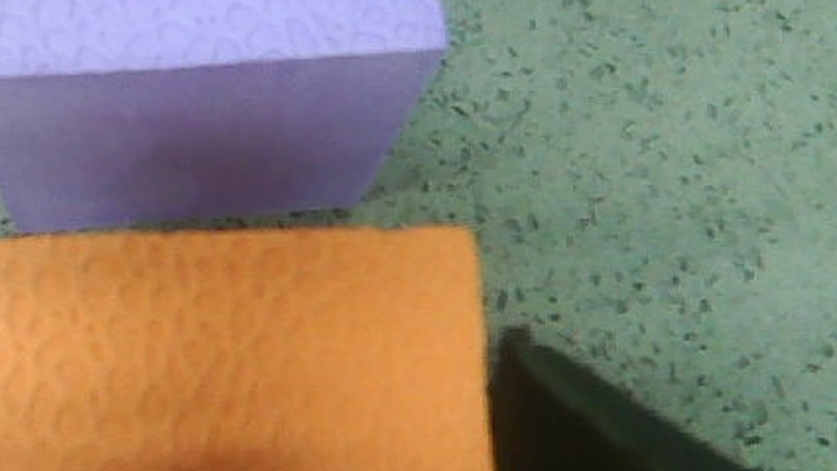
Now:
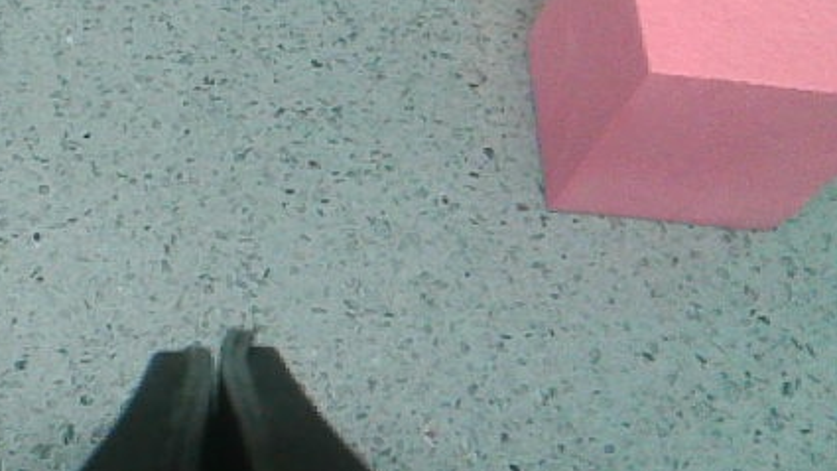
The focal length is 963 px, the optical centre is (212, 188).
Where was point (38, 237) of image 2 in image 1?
out of view
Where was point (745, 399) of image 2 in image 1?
out of view
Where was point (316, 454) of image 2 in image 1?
on the gripper
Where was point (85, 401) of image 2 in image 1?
out of view
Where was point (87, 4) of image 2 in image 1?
out of view
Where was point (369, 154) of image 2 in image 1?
out of view
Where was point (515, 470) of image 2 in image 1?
out of view
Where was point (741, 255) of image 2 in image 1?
out of view
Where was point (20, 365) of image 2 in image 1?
out of view
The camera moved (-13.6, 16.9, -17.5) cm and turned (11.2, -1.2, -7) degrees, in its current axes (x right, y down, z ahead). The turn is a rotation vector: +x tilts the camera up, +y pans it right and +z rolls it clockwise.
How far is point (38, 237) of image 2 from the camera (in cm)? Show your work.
In image 1: out of view, so can't triangulate
Estimated depth ≈ 23.9 cm
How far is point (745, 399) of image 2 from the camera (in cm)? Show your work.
In image 1: out of view, so can't triangulate
Estimated depth ≈ 23.0 cm
